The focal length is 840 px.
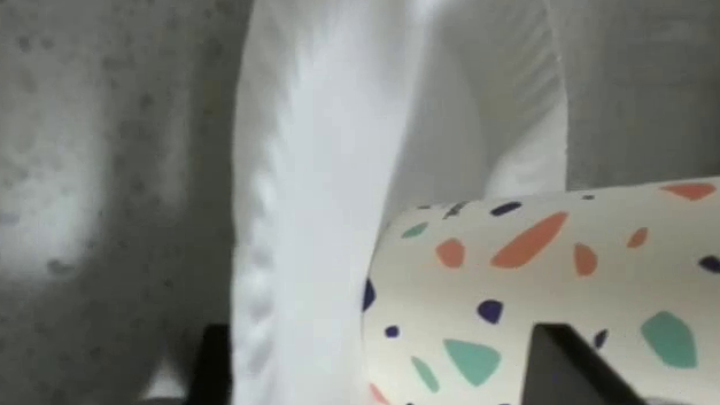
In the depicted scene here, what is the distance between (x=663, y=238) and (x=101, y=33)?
12.3cm

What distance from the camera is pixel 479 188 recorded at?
0.958 ft

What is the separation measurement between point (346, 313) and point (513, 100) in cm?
11.6

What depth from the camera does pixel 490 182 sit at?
29.9 centimetres

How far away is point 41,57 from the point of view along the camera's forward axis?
0.122 meters

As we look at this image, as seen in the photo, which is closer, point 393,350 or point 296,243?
point 296,243

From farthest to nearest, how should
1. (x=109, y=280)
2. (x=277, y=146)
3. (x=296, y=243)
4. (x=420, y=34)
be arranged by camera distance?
(x=420, y=34) → (x=296, y=243) → (x=277, y=146) → (x=109, y=280)

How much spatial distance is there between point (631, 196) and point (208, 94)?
0.103m

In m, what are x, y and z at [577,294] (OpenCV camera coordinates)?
(0.046, 0.020, 0.191)

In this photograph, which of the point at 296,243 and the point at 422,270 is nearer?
the point at 296,243

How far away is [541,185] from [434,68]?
0.088 meters

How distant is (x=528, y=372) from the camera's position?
0.178 meters

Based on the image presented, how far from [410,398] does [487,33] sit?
0.117m

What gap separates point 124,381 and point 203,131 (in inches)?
1.93

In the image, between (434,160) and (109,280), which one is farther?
(434,160)

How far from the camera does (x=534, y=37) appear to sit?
293mm

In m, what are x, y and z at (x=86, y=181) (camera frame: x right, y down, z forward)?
(-0.044, -0.004, 0.131)

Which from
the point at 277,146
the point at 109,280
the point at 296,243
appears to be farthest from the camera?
the point at 296,243

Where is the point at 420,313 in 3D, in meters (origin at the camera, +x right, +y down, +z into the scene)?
(0.015, 0.028, 0.210)

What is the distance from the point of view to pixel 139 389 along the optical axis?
0.145m

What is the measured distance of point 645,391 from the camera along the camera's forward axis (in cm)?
17.9

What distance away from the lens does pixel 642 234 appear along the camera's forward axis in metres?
0.192

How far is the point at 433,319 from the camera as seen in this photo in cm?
20.8
